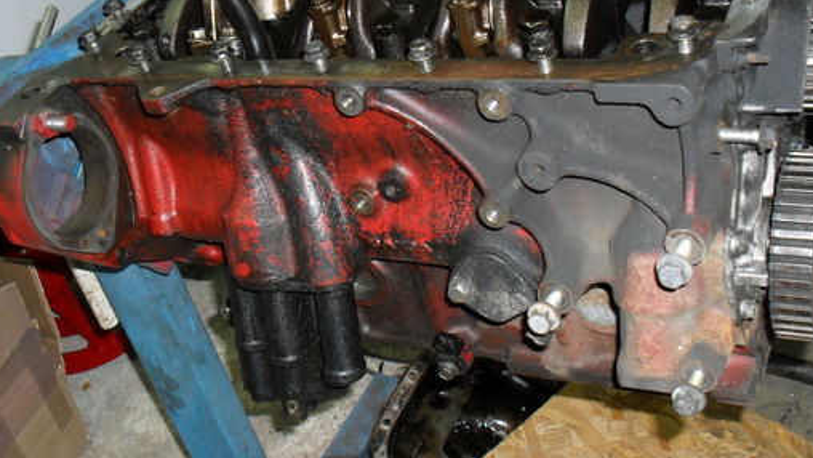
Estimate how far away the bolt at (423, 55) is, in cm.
61.2
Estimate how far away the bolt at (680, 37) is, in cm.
52.9
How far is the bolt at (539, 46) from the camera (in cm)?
58.7
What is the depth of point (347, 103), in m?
0.65
